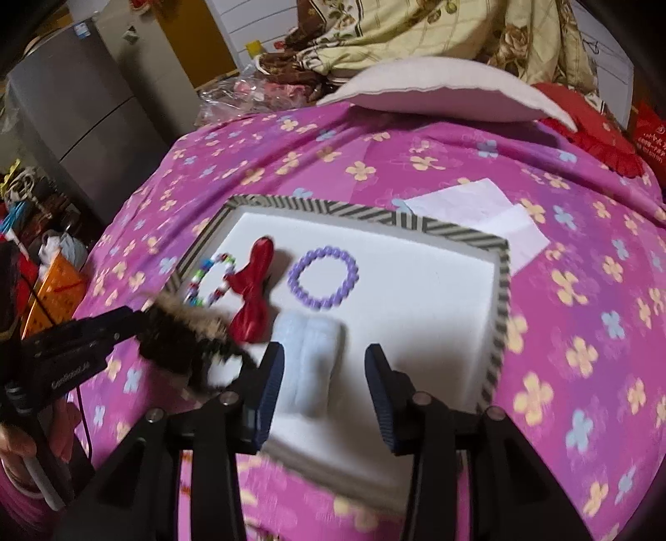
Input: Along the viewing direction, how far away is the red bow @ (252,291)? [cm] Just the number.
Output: 24.0
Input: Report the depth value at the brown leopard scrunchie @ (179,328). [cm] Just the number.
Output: 23.6
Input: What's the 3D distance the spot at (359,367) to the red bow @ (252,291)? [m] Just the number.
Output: 0.123
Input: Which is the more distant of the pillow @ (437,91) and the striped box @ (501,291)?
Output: pillow
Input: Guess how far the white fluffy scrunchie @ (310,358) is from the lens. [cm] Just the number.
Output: 17.3
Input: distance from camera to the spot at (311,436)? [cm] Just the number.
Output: 17.6
